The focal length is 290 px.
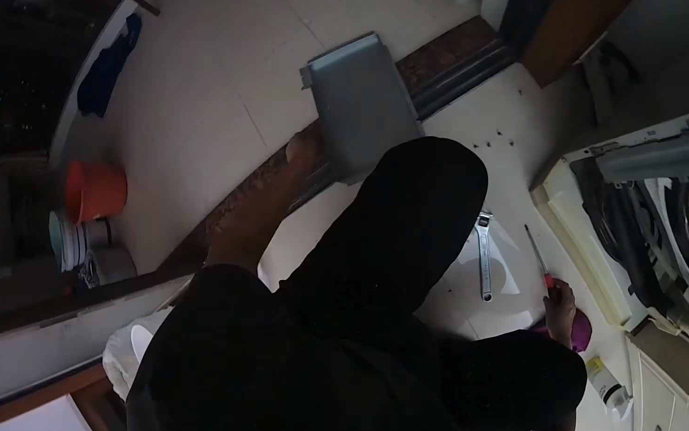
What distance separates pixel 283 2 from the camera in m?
0.730

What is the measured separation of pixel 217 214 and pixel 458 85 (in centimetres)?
74.4

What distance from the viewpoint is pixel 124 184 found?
1052 millimetres

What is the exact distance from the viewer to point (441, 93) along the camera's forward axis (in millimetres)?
599

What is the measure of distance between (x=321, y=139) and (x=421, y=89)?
0.903 feet

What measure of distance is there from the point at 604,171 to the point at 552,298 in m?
0.307

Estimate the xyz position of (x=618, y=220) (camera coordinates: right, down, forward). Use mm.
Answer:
(544, 10, 375)

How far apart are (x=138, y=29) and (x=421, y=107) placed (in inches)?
59.12

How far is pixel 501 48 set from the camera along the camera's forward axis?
0.541 meters

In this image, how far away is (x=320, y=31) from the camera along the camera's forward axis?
0.696m

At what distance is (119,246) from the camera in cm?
100.6

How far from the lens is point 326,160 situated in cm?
69.6

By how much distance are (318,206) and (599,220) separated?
649 millimetres

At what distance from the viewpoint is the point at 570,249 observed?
50.0 cm

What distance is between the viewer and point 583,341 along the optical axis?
500mm

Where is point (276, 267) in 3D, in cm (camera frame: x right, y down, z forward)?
(-17.3, 13.1, 70.7)

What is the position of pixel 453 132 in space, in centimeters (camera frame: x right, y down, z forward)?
(24.4, -18.8, 59.9)

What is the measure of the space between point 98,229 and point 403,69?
1.331 meters
